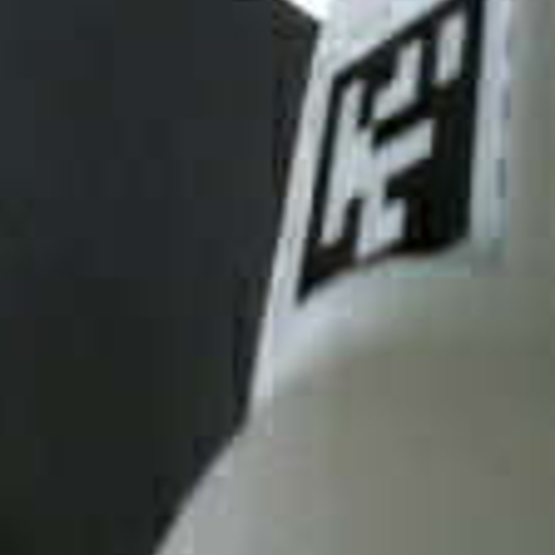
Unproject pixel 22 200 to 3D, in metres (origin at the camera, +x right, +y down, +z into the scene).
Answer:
(-0.088, -0.015, 0.284)

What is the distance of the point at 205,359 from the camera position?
1.003ft

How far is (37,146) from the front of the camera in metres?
0.270

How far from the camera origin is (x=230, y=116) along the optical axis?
24.8cm

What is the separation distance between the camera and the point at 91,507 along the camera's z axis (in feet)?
1.215

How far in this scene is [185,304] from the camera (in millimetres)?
294

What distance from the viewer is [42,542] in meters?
0.392

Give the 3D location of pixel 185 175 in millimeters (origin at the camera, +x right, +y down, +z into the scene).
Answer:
(-30, -19, 263)

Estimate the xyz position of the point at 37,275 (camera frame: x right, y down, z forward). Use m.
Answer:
(-0.088, -0.001, 0.301)

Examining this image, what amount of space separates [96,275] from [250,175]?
0.230ft

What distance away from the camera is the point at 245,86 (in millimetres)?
241

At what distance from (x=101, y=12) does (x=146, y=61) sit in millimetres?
15

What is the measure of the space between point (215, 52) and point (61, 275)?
93mm

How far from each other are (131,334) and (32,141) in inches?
2.30

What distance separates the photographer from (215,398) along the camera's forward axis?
31.6 cm

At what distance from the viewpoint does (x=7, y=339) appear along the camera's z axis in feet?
1.058
